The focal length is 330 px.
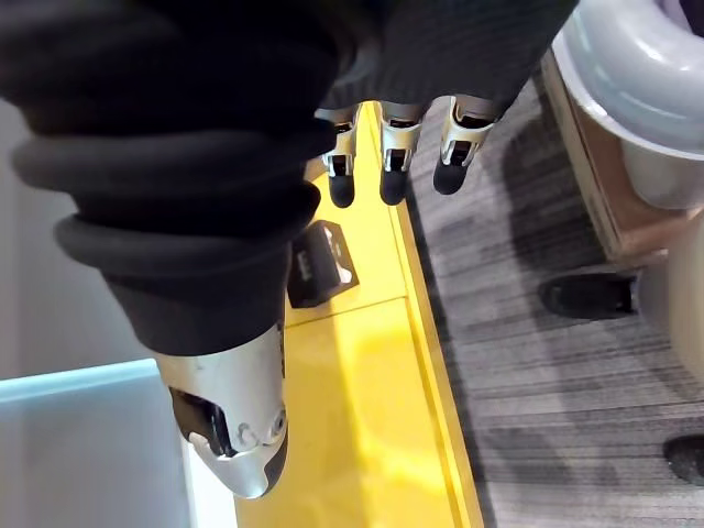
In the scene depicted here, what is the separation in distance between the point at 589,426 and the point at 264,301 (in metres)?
0.65

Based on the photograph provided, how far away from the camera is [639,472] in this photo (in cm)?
47.9

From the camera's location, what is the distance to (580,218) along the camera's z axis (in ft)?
1.76

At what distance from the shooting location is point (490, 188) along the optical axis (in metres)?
0.62

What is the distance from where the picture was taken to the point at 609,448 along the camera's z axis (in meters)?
0.50

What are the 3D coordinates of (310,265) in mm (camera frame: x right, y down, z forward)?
(-49, -15, 491)

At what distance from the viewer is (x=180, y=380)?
5.2 cm

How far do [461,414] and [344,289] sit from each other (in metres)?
0.34

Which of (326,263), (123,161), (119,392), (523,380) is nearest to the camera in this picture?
(123,161)

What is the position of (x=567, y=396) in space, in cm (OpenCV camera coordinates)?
(35.7, 19.3, 53.5)

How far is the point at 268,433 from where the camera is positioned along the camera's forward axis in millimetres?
63

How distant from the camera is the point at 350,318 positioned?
0.51m

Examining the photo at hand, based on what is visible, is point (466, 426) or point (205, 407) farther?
point (466, 426)

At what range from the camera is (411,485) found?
443 millimetres

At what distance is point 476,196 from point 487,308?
21.1 cm

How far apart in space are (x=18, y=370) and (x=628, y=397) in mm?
1124

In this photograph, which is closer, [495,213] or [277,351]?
[277,351]

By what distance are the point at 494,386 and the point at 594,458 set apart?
6.57 inches

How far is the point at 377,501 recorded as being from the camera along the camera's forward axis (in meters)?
0.47

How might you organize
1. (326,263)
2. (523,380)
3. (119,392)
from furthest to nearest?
(119,392) > (523,380) > (326,263)

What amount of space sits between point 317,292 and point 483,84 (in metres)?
0.42

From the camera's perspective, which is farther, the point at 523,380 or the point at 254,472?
the point at 523,380

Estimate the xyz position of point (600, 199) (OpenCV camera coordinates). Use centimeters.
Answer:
(29.0, -8.7, 37.9)
